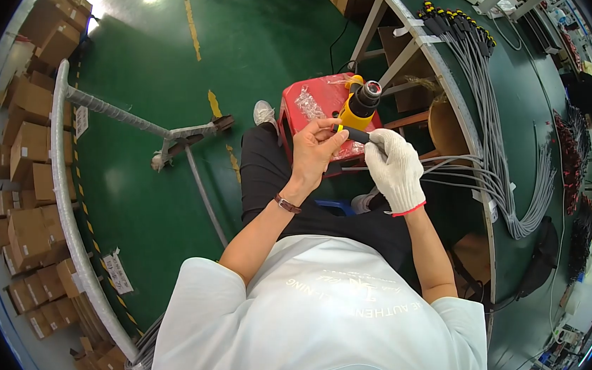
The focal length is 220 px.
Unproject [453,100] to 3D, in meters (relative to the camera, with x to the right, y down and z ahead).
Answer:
(0.327, -0.176, 0.342)

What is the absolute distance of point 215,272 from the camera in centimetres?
27.2

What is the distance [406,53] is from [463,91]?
0.964 ft

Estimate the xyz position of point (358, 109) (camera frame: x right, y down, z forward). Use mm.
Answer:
(131, -161, 428)

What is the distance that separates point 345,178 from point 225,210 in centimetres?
63.3

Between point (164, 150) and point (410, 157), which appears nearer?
point (410, 157)

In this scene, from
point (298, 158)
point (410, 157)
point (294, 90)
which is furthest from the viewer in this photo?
point (294, 90)

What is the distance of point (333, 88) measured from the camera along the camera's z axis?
2.025 feet

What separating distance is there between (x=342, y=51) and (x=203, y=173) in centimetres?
102.5

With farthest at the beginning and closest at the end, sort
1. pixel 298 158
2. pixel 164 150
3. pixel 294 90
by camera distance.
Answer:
1. pixel 164 150
2. pixel 294 90
3. pixel 298 158

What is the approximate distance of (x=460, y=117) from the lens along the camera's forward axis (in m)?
0.342

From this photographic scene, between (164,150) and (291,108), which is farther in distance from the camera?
(164,150)

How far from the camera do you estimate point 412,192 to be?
1.000 ft

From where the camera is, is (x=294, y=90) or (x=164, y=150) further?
(x=164, y=150)

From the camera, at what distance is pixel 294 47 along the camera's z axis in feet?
3.308

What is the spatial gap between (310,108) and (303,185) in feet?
1.174

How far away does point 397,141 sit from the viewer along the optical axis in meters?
0.301

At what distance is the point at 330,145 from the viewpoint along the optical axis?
0.329 meters

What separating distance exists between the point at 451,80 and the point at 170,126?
1463 mm

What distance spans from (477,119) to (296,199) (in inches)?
16.73

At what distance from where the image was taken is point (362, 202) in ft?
3.176

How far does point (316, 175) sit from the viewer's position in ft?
1.117

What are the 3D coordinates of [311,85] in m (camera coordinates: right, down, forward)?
(0.046, -0.307, 0.619)
